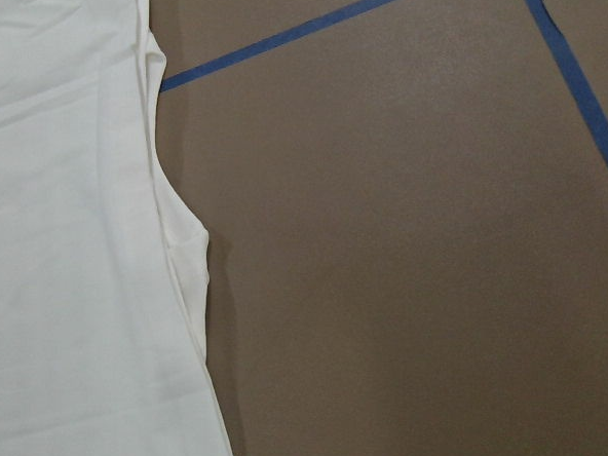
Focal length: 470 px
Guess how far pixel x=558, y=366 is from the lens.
Pixel x=558, y=366 lies at roughly 0.219 m from the camera.

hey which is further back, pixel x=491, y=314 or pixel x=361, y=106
Of pixel x=491, y=314 and pixel x=361, y=106, the more distant from the viewpoint is pixel x=361, y=106.

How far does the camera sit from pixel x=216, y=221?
Pixel x=216, y=221 appears at a camera distance of 0.291 m.

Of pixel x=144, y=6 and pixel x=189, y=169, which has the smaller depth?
Of pixel x=144, y=6 and pixel x=189, y=169, the lower depth value goes to pixel x=189, y=169.

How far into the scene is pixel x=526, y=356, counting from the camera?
Pixel x=526, y=356 has a depth from the camera of 0.224 m.

